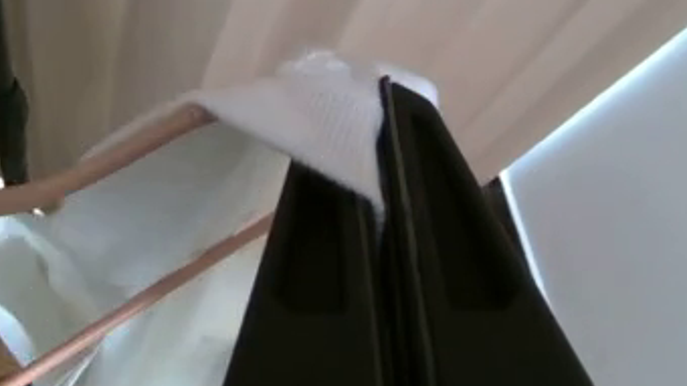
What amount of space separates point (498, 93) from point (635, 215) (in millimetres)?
343

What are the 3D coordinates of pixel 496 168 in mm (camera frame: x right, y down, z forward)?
(356, -59, 1558)

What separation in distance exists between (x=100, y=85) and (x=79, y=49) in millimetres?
132

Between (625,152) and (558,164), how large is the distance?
0.183 m

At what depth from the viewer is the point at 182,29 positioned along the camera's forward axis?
34.58 inches

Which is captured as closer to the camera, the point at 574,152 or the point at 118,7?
the point at 118,7

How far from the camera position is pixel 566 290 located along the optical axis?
4.682 ft

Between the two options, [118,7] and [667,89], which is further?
[667,89]

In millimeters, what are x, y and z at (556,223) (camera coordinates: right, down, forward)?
(457, 62, 1445)

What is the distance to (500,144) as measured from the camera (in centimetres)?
143.3

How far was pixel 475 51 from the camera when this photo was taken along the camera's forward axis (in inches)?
41.56

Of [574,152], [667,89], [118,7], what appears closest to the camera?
[118,7]

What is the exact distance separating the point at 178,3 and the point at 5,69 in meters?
0.411

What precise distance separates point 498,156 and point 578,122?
20.0cm

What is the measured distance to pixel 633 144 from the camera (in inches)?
48.83

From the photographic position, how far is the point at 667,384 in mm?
1214

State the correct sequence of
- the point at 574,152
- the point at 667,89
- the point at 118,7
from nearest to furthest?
the point at 118,7 → the point at 667,89 → the point at 574,152

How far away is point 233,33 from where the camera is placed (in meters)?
0.894

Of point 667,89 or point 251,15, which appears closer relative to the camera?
point 251,15

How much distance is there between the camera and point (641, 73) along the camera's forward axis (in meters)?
1.213

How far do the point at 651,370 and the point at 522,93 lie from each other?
1.812ft

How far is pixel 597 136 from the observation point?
131.6 centimetres

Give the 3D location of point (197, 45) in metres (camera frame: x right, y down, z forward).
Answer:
(-0.204, -0.206, 0.905)
